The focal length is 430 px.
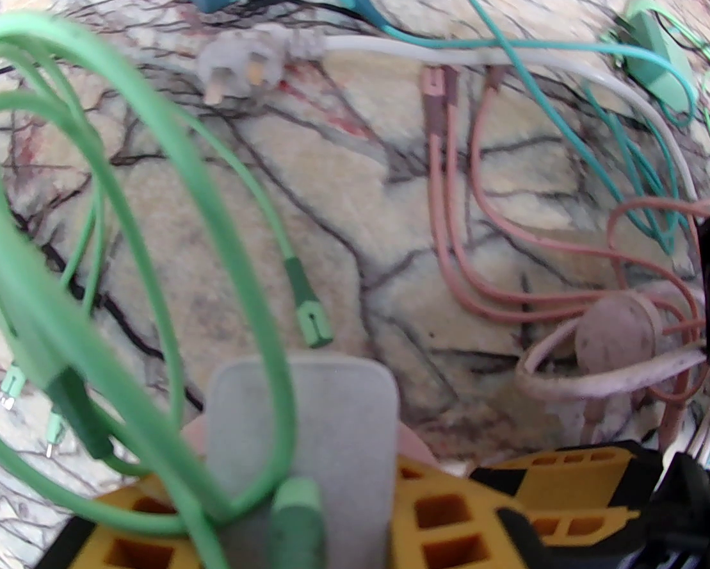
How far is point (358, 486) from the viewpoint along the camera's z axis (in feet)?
0.21

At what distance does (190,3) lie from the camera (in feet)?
0.52

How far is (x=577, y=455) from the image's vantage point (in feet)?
0.42

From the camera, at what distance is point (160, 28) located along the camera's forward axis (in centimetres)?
15.6

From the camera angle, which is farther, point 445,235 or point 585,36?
point 585,36

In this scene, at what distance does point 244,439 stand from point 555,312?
0.13 metres

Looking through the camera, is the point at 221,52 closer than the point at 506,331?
Yes

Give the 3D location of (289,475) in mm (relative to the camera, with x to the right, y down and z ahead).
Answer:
(-10, 31, 64)

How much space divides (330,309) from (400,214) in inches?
1.71

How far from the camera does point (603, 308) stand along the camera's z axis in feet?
0.44

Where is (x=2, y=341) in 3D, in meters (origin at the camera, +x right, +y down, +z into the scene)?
(-0.152, 0.028, 0.137)

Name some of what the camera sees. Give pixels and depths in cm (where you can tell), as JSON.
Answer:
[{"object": "mint adapter", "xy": [650, 35]}, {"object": "pink disc", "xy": [413, 450]}, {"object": "marble table", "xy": [339, 157], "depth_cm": 15.7}, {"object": "green cable", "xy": [131, 235]}, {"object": "grey three-pin plug", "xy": [240, 69], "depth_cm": 13.8}]

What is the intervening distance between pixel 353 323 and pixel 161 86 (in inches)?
4.98

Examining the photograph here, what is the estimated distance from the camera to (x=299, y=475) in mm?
64

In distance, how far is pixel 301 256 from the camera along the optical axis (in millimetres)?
153

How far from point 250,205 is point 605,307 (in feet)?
0.45

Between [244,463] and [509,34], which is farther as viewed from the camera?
[509,34]

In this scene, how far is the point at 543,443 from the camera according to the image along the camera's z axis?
0.15 meters
